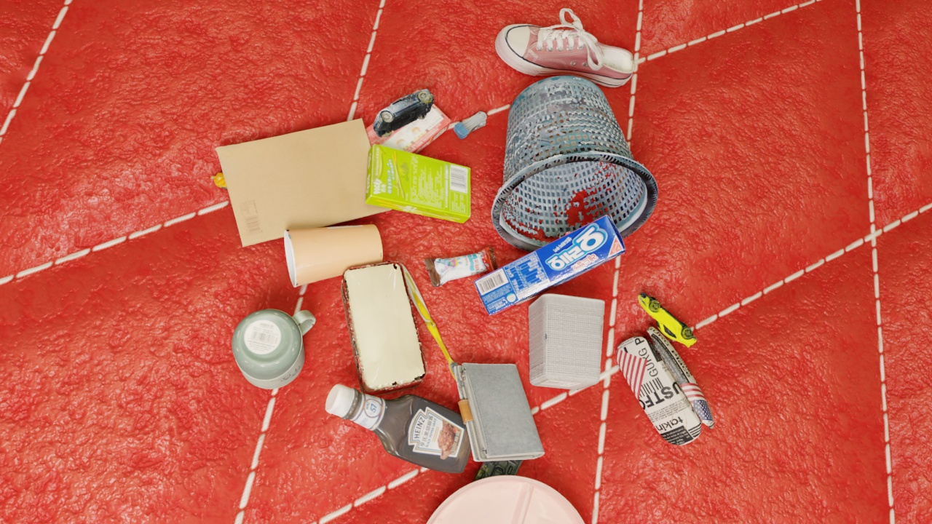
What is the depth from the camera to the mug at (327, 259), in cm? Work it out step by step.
Edge pixels: (286, 259), (382, 242)
Physical size across the line of sight ≈ 13.3 cm
Size in pixels = √((382 − 286)² + (259 − 242)²) = 97 px
Focal length ≈ 670 px
Distance from the camera = focal length × physical size ÷ size in pixels = 670 × 13.3 ÷ 97 = 91.9 cm
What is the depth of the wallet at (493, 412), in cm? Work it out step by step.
Edge pixels: (482, 364), (510, 460)
Physical size across the line of sight ≈ 13.1 cm
Size in pixels = √((510 − 482)² + (460 − 364)²) = 100 px
Distance from the camera = focal length × physical size ÷ size in pixels = 670 × 13.1 ÷ 100 = 87.8 cm
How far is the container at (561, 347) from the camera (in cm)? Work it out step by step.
Edge pixels: (566, 295), (566, 389)
Physical size across the line of sight ≈ 12.9 cm
Size in pixels = 389 − 295 = 94 px
Distance from the camera = focal length × physical size ÷ size in pixels = 670 × 12.9 ÷ 94 = 91.9 cm
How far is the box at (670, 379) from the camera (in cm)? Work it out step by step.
Edge pixels: (632, 337), (696, 437)
Physical size across the line of sight ≈ 17.0 cm
Size in pixels = √((696 − 632)² + (437 − 337)²) = 119 px
Distance from the camera = focal length × physical size ÷ size in pixels = 670 × 17.0 ÷ 119 = 95.7 cm
